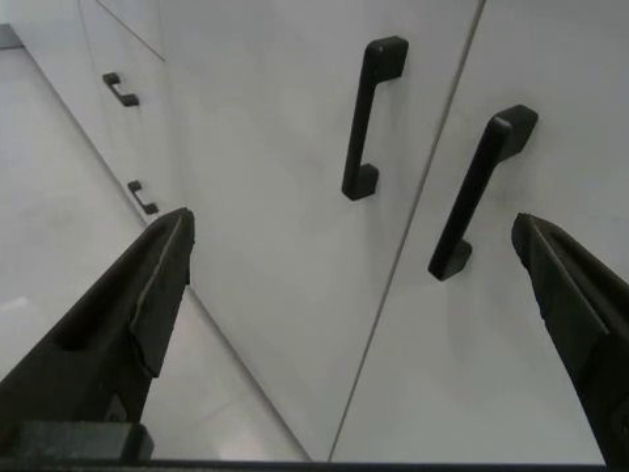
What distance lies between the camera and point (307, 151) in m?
0.36

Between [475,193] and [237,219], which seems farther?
[237,219]

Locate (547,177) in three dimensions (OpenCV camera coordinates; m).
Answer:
(0.111, -0.028, 0.201)

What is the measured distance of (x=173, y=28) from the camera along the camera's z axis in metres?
0.49

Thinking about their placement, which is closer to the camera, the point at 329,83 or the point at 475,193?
the point at 475,193

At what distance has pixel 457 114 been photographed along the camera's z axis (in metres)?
0.23

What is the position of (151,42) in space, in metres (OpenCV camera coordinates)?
(-0.215, -0.255, 0.564)

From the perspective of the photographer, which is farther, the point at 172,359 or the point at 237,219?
the point at 172,359

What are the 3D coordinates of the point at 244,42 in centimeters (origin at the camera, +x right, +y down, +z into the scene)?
(-6.2, -17.0, 37.7)

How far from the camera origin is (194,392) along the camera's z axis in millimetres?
799

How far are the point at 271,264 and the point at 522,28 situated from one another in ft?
1.18

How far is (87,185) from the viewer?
1.20 m

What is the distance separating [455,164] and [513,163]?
35mm

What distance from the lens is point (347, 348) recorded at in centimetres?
41.6

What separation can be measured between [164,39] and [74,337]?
0.53 metres

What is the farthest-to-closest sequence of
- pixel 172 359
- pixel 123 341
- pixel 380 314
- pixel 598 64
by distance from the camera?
1. pixel 172 359
2. pixel 380 314
3. pixel 598 64
4. pixel 123 341

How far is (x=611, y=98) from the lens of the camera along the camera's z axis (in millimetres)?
169

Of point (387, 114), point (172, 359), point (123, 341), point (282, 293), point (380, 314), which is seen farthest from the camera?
point (172, 359)

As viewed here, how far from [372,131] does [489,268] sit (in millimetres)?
115

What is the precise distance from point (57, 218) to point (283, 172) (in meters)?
0.94

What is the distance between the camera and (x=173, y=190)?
2.348 ft

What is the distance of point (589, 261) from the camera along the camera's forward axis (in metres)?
0.10

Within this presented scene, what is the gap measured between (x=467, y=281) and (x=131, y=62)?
2.055 ft
